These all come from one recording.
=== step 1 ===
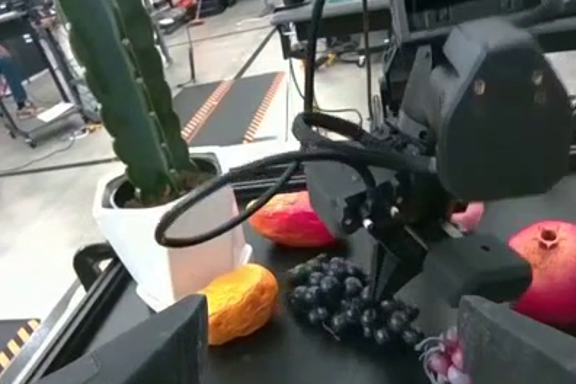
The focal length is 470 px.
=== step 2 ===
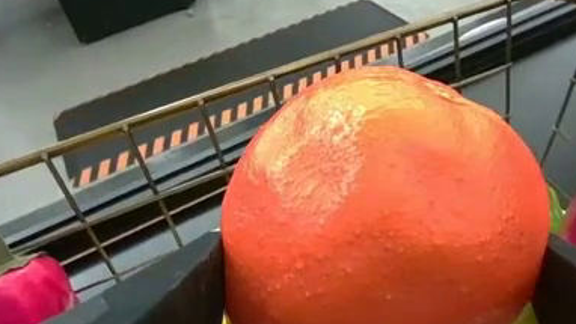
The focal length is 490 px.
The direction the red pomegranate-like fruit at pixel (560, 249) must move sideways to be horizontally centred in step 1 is left.
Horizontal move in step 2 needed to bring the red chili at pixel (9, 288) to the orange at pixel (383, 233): right.
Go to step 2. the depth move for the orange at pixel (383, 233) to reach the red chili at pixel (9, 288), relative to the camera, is farther
